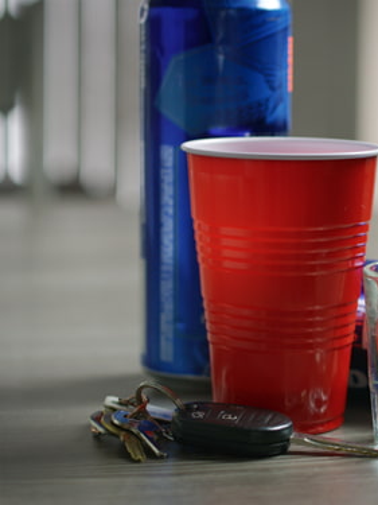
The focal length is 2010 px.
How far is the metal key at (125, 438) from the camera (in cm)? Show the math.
Edge pixels: (102, 410), (145, 461)
Physical size ≈ 2.7 cm
Size in the image = √((145 - 102)² + (461 - 410)²) = 67 px
Distance = focal length · physical size / size in the image = 2010 · 2.7 / 67 = 81.0 cm
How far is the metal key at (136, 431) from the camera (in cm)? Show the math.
Edge pixels: (116, 410), (165, 456)
Physical size ≈ 2.8 cm
Size in the image = √((165 - 116)² + (456 - 410)²) = 67 px
Distance = focal length · physical size / size in the image = 2010 · 2.8 / 67 = 84.0 cm
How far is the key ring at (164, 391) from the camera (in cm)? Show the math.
Edge pixels: (134, 398), (183, 403)
Physical size ≈ 2.1 cm
Size in the image = √((183 - 134)² + (403 - 398)²) = 49 px
Distance = focal length · physical size / size in the image = 2010 · 2.1 / 49 = 86.1 cm
